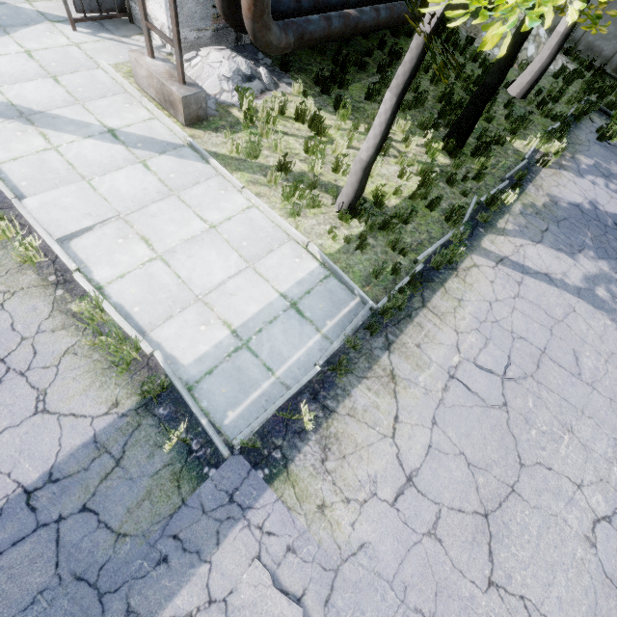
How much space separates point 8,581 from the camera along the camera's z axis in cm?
288

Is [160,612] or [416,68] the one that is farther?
[416,68]

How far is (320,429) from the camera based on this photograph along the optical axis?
13.6ft

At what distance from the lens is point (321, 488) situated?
381cm

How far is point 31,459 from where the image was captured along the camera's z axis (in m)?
3.34

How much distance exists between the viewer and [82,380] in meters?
3.81

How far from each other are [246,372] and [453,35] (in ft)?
52.8

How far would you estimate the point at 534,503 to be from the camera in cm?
429

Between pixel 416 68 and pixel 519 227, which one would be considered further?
pixel 519 227

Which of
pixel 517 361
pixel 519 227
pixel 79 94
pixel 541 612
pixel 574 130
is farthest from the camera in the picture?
pixel 574 130

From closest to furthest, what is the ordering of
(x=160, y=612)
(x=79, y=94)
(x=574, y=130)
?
(x=160, y=612) < (x=79, y=94) < (x=574, y=130)

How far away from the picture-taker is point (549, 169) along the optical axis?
9.08 m

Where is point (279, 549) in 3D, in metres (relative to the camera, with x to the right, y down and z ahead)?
(-0.33, 2.68, 3.43)

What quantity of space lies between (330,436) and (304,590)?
159cm

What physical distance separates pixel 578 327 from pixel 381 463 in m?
5.17

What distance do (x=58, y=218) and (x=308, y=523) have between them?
5.58 m

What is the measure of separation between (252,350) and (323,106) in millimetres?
6979

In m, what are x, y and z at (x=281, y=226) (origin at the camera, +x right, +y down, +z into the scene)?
(-0.49, -1.51, 5.66)

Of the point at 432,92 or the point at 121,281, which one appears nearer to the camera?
the point at 121,281

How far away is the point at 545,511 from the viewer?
4.27 meters

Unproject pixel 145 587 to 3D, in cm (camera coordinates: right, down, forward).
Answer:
(-162, 277, 306)

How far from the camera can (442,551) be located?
376 cm

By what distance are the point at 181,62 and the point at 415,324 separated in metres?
6.52
